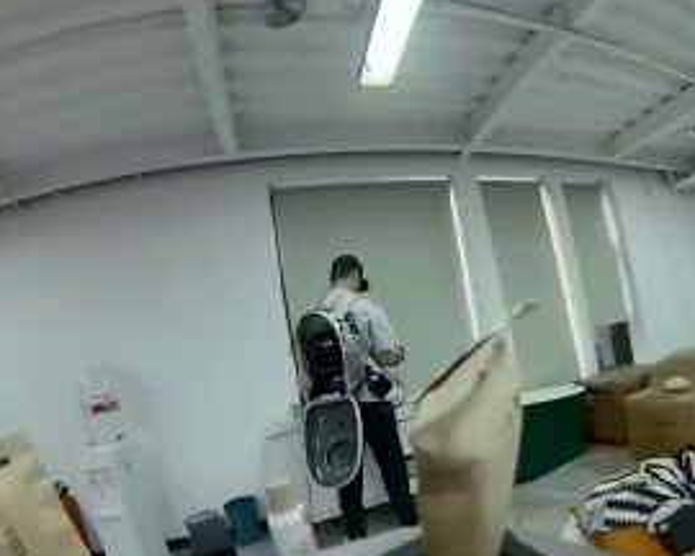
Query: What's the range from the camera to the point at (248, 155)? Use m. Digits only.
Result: 3.06
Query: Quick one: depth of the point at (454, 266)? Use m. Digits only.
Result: 3.44
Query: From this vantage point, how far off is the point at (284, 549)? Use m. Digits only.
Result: 0.36
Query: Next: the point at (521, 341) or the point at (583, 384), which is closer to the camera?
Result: point at (583, 384)
